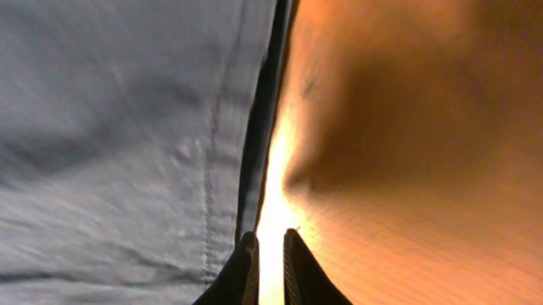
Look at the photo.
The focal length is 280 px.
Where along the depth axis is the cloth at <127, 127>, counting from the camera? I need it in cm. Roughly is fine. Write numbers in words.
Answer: eleven centimetres
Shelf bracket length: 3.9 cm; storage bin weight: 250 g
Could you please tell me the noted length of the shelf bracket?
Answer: 3.9 cm
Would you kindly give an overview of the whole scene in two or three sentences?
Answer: A grey-blue fabric with a visible seam covers the left side of the view, and a warm orange-brown surface fills the right side. Two dark gripper tips reach in from the bottom edge near the fabric's border. Parts of the image are blurry, and a soft shadow falls on the surface.
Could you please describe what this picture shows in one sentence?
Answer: A close-up view shows a grey-blue piece of fabric with a stitched edge lying on an orange-brown surface, with the dark tips of a gripper at the bottom.
